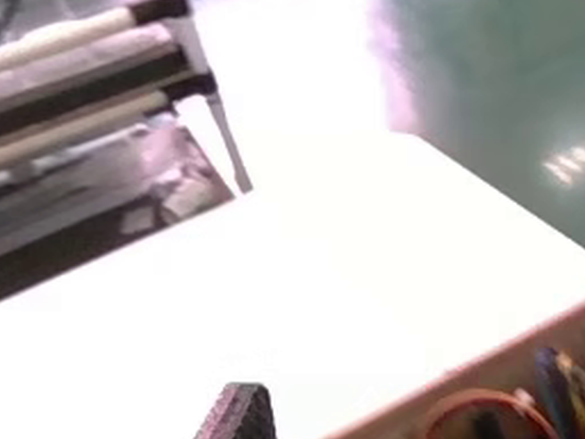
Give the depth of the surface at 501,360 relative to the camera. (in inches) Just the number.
18.3
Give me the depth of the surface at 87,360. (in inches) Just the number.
41.9
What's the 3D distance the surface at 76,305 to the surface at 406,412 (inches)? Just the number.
30.2
